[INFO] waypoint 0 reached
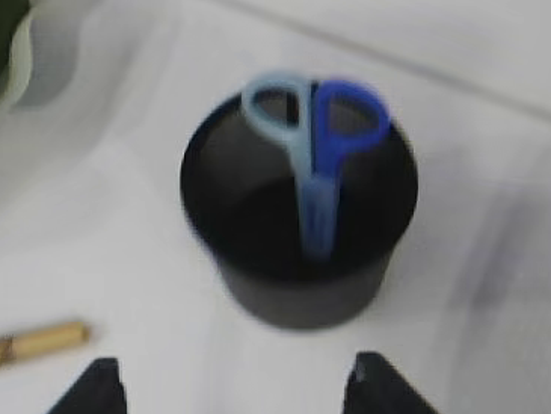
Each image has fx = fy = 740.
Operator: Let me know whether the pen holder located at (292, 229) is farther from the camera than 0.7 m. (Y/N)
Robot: N
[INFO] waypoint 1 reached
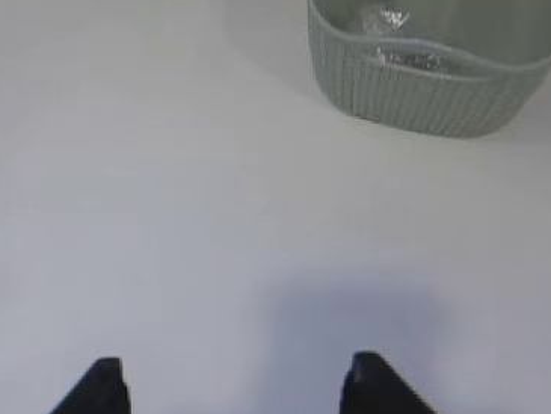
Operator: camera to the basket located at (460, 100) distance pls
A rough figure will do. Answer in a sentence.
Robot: The basket located at (460, 100) sits about 0.45 m away.
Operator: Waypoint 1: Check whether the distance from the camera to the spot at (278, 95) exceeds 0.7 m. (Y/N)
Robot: N
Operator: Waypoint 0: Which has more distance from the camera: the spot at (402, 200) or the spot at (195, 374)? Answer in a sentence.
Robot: The more distant is the spot at (195, 374).
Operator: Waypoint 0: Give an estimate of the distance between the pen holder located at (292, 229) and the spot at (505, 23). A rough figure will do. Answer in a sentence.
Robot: That's roughly 0.16 m.
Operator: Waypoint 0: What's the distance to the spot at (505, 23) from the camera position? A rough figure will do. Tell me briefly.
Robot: Looks like 0.39 m.
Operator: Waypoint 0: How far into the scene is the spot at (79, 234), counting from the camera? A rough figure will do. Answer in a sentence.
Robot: Its depth is about 0.36 m.
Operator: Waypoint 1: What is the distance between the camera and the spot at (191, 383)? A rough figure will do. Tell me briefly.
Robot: Roughly 0.41 m.
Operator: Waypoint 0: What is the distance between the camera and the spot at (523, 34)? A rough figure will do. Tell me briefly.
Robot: 0.38 m, roughly.
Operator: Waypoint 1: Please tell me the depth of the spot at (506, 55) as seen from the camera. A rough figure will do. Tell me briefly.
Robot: Estimated at 0.51 m.
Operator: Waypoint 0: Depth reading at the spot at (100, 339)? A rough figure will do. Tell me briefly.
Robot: Somewhere near 0.34 m.
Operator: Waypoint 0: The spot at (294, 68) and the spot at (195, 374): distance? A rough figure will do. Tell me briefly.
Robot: 0.16 m or so.
